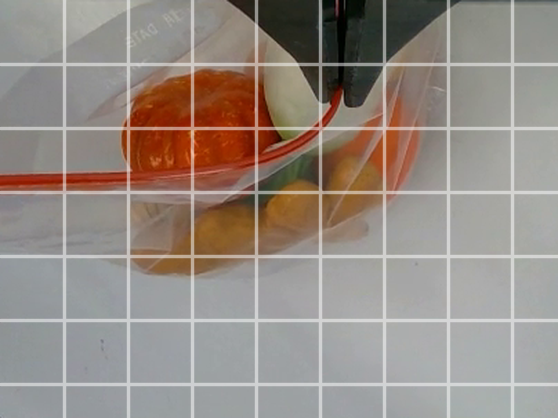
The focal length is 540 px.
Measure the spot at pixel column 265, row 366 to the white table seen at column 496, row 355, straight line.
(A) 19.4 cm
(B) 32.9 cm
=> (A)
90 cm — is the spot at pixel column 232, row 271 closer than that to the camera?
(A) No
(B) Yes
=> (B)
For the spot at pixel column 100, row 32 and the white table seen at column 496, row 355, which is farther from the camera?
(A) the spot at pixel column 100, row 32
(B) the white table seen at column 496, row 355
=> (B)
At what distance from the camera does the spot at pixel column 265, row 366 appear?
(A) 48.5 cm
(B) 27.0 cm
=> (A)
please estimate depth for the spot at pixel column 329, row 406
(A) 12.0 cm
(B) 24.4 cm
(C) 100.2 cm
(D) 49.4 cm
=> (D)
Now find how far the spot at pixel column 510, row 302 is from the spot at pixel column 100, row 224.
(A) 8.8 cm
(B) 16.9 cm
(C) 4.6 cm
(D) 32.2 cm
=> (D)
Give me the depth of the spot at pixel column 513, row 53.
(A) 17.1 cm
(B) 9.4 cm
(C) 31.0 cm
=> (C)
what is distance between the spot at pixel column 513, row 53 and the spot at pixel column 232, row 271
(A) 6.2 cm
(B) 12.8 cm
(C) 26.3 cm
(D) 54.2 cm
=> (C)
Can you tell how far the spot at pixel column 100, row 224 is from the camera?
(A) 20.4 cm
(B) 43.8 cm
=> (B)
